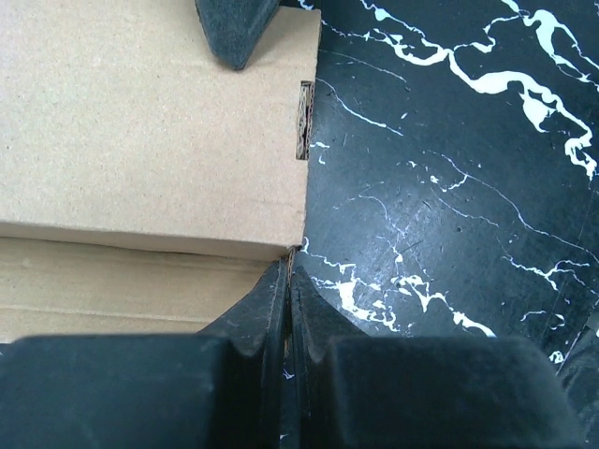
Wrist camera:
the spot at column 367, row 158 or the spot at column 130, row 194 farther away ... the spot at column 367, row 158
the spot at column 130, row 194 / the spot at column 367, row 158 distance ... 11.3 cm
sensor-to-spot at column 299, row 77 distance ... 13.2 cm
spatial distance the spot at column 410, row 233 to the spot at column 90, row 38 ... 15.8 cm
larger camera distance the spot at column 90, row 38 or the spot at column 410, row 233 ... the spot at column 410, row 233
